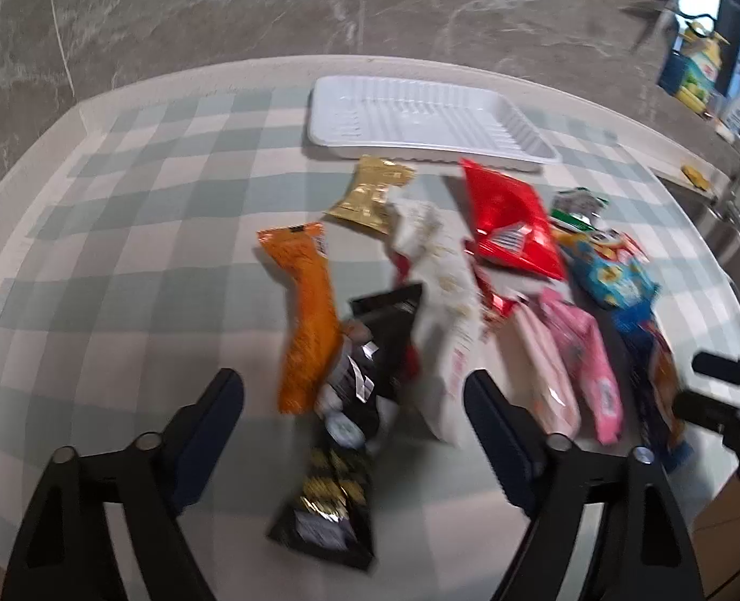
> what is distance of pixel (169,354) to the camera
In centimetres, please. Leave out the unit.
20.7
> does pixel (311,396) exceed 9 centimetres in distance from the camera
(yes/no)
yes
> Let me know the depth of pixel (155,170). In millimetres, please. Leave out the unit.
325
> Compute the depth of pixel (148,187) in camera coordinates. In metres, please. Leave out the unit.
0.308
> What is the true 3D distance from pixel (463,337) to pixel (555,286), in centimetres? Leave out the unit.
15.6
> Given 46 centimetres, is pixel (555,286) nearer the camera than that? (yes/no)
yes
